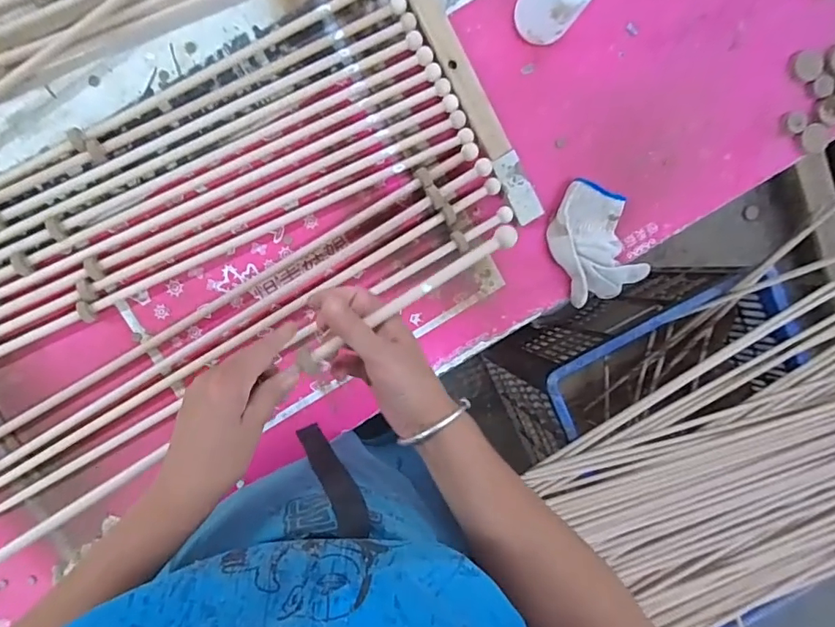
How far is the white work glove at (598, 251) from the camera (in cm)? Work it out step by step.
Edges: (572, 181), (614, 297)
True size ≈ 14.4 cm
Size in pixels = sqrt((614 - 572)^2 + (297 - 181)^2) = 123 px
Focal length ≈ 500 px
Distance = focal length * true size / size in pixels = 500 * 14.4 / 123 = 58.5 cm
